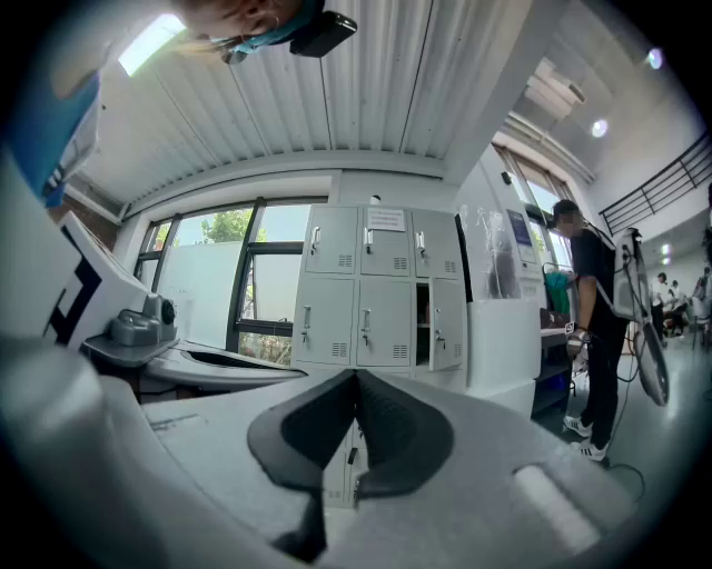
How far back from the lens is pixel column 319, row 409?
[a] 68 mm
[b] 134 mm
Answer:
a
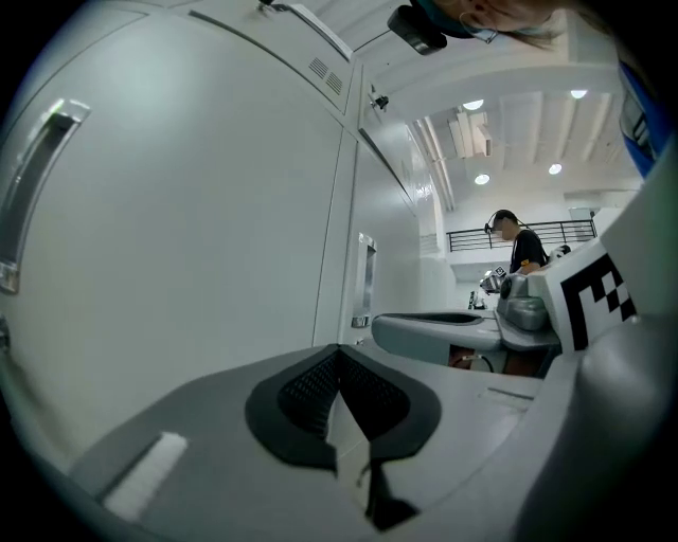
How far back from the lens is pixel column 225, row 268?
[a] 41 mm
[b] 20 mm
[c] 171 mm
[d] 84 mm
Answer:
d
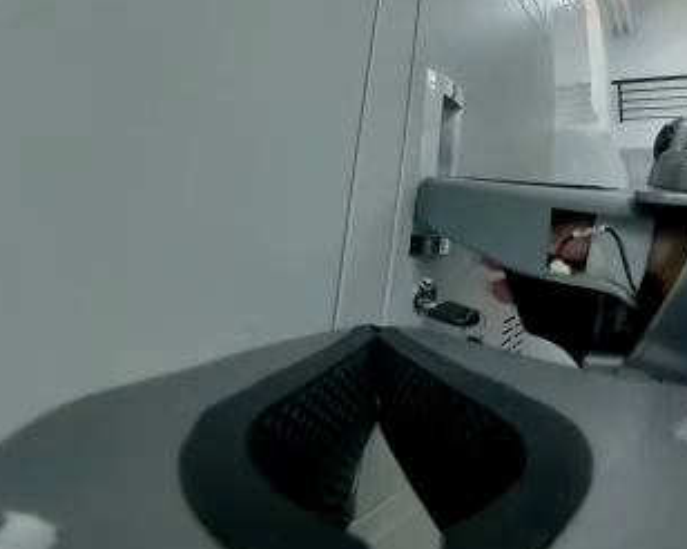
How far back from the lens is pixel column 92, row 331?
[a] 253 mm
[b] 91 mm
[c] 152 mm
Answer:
b
